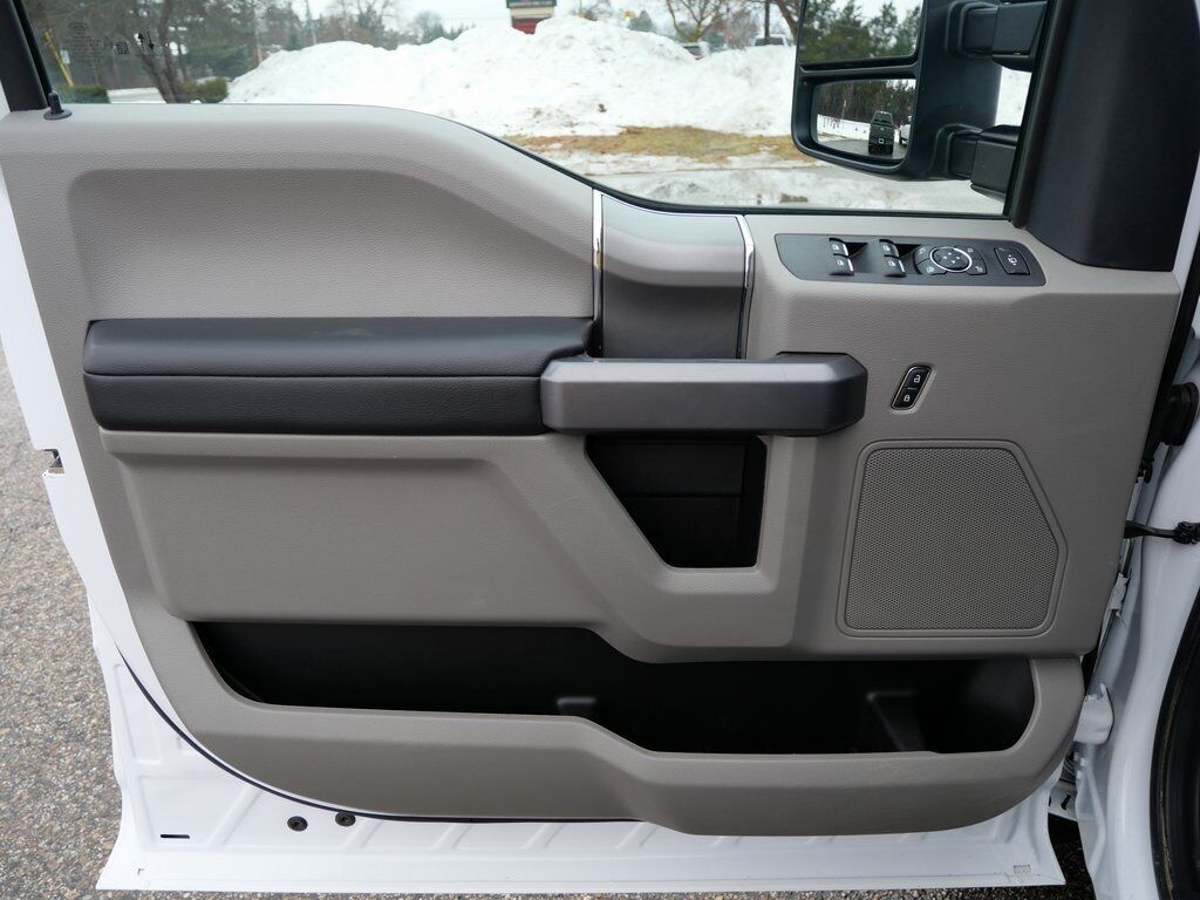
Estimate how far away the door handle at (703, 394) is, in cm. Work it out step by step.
Edges: (540, 394), (866, 394)
True size: about 26.3 cm
Apparent size = 866 - 540 = 326 px
Focal length: about 830 px
Depth = focal length * true size / apparent size = 830 * 26.3 / 326 = 67.0 cm
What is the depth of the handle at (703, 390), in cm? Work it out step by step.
Edges: (541, 393), (866, 393)
True size: about 26.2 cm
Apparent size = 866 - 541 = 325 px
Depth = focal length * true size / apparent size = 830 * 26.2 / 325 = 66.9 cm
